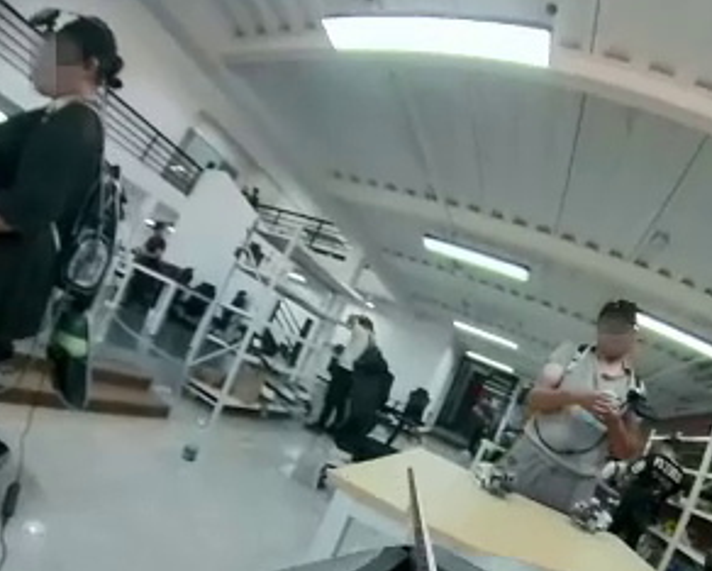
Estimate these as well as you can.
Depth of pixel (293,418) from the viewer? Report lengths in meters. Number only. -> 4.474
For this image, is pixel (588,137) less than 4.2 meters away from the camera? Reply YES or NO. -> YES
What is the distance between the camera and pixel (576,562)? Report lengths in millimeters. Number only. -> 627
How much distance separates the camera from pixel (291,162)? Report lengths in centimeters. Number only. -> 391.5
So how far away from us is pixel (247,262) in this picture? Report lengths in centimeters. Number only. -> 373.6
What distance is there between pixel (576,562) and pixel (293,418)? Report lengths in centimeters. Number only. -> 419.9
